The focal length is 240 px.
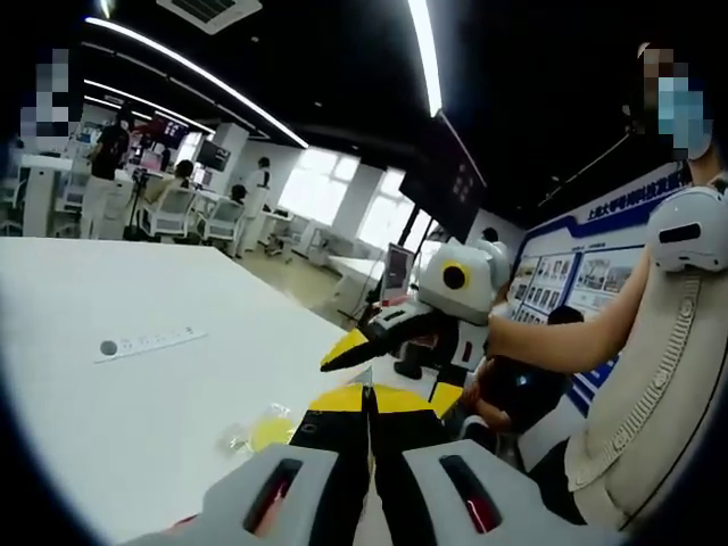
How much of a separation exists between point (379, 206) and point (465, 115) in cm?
293.6

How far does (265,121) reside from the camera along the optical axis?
15.058 ft

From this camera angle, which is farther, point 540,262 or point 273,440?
point 540,262

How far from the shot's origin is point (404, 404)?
0.265ft

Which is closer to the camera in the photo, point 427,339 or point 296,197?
point 427,339

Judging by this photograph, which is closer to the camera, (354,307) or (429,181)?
(429,181)

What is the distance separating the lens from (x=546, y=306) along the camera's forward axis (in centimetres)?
217.5

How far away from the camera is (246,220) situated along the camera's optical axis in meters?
3.17

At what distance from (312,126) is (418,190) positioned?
15.140ft

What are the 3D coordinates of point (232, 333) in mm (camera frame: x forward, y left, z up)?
(508, 331, -147)

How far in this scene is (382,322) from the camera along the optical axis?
21.8 cm

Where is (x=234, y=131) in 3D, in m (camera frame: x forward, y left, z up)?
(4.874, 3.567, 3.788)

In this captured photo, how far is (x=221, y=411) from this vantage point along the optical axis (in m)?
0.29

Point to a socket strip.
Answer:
(148,341)

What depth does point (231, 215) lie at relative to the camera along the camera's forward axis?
2570mm

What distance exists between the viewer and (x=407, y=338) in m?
0.23

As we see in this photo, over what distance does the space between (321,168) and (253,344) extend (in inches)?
216.83

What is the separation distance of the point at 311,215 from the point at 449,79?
13.705ft
